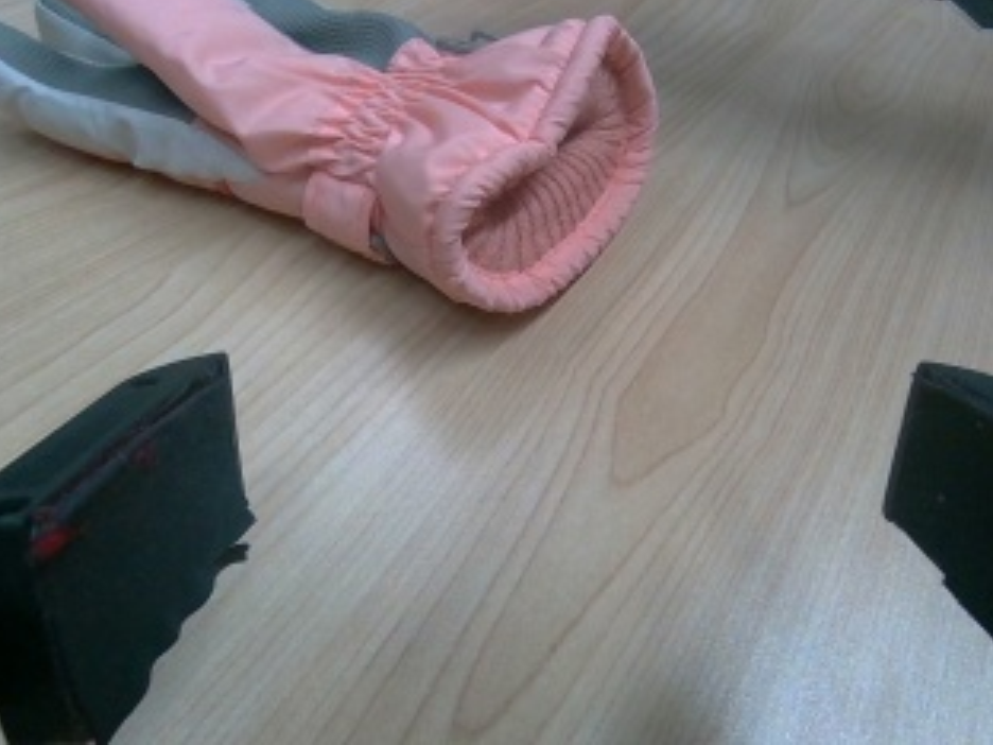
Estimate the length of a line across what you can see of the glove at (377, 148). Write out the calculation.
Actual size ≈ 19.4 cm
Edges: (10, 114), (644, 173)
Size in pixels = √((644 − 10)² + (173 − 114)²) = 637 px
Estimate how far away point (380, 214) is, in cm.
17.0
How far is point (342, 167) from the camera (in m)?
0.175
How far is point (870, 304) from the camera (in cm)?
19.2
